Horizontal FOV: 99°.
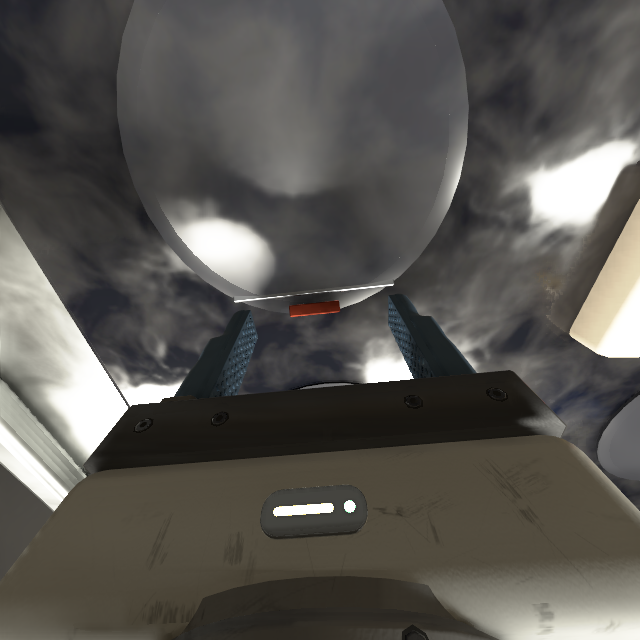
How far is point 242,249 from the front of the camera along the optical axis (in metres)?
0.17

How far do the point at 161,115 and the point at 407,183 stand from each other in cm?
13.3

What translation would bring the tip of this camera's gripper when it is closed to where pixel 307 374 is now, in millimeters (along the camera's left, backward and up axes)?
(11, -59, -47)

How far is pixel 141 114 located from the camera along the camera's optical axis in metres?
0.14

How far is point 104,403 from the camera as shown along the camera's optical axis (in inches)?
10.05

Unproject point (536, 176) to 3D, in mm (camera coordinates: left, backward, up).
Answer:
(-124, -155, 82)

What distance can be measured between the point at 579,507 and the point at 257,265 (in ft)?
0.55

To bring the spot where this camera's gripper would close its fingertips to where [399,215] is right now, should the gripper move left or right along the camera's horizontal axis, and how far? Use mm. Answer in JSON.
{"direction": "right", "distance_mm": 47}

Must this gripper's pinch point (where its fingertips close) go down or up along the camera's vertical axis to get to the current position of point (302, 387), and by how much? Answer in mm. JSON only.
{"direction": "down", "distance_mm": 58}

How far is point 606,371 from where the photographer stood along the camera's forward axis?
226 mm

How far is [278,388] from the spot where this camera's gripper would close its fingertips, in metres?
0.10

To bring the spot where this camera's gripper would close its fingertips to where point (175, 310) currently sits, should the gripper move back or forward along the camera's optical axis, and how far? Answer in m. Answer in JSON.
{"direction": "forward", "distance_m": 0.029}

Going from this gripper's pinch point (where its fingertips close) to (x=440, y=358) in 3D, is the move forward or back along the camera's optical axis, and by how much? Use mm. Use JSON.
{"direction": "back", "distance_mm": 63}

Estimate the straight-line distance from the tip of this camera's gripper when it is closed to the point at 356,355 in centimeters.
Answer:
6.5

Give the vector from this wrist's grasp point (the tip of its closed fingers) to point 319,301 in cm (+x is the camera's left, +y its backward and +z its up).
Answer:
(0.1, -2.3, 1.1)

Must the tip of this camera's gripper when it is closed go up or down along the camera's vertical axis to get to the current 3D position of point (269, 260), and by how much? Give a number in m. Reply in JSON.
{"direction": "up", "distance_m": 0.036}

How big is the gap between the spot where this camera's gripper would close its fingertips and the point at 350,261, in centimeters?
4.2

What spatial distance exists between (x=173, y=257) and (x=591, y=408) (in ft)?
1.22

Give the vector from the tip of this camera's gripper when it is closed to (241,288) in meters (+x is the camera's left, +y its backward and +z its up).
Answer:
(0.053, -0.018, 0.019)

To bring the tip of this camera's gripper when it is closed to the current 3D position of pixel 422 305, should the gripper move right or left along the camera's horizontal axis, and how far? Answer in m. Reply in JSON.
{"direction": "right", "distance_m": 0.073}
